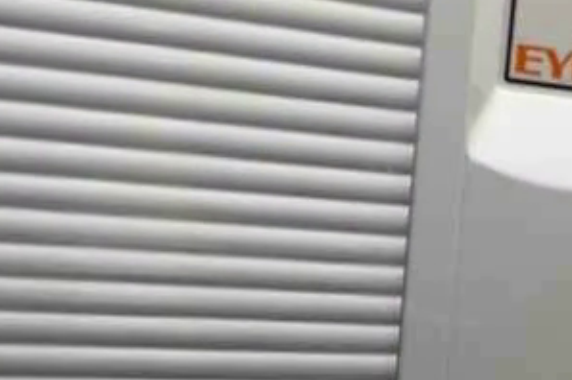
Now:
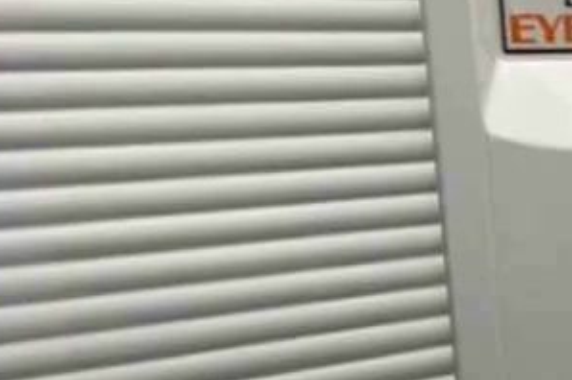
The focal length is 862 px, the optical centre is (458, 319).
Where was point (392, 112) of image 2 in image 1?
[376, 123]
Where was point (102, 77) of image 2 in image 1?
[95, 47]
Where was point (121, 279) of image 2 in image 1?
[82, 238]
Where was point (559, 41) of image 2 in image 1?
[566, 78]
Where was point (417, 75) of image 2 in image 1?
[408, 90]
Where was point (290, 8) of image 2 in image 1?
[290, 7]
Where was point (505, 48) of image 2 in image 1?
[506, 77]
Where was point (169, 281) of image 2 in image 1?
[128, 248]
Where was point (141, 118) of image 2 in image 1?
[125, 91]
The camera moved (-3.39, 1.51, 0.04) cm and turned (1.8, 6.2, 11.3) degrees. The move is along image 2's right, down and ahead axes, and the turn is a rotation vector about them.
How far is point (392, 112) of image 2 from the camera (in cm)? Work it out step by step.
In image 1: (376, 123)
Lens distortion: small
Corrected for the turn = (376, 123) rotated by (-1.8, -6.2, -11.3) degrees = (247, 177)
Shift in x = 247 − 392 = -145 px
Pixels from centre = 247 − 458 = -211 px
Depth = (focal length × move right − pixels from centre × move ahead) ÷ shift = (862 × (-3.39) − (-211) × 0.04) ÷ (-145) = (-2922.18 − (-8.44)) ÷ (-145) = -2913.74 ÷ (-145) = 20.1 cm
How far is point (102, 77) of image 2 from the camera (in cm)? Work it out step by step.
In image 1: (95, 47)
Lens distortion: small
Corrected for the turn = (95, 47) rotated by (-1.8, -6.2, -11.3) degrees = (-63, 151)
Shift in x = -63 − 102 = -165 px
Pixels from centre = -63 − 458 = -521 px
Depth = (focal length × move right − pixels from centre × move ahead) ÷ shift = (862 × (-3.39) − (-521) × 0.04) ÷ (-165) = (-2922.18 − (-20.84)) ÷ (-165) = -2901.34 ÷ (-165) = 17.6 cm
